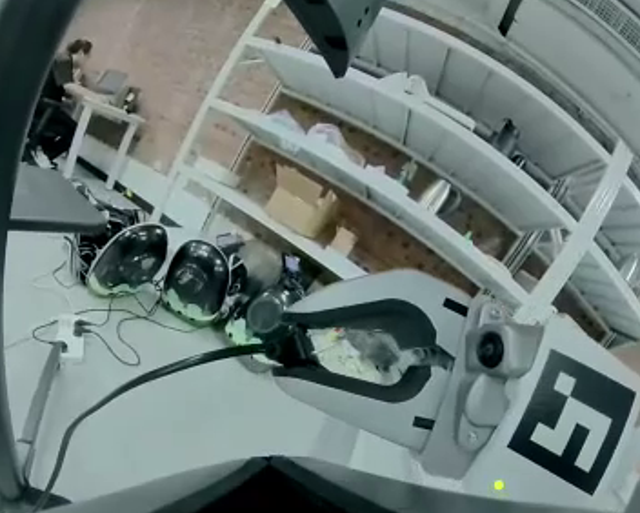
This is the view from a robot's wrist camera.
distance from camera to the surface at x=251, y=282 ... 145 cm.
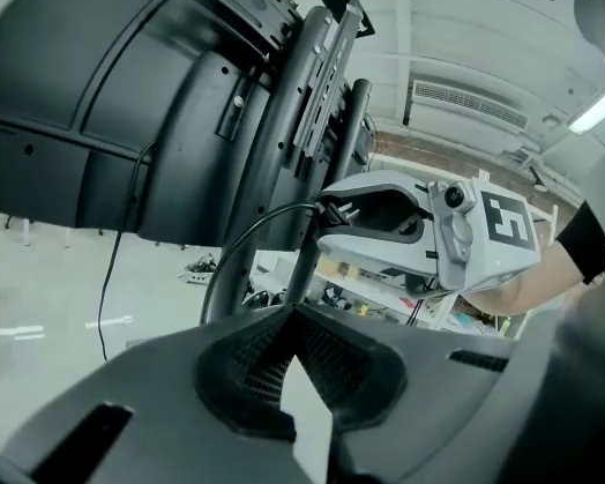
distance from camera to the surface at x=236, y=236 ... 21 cm.
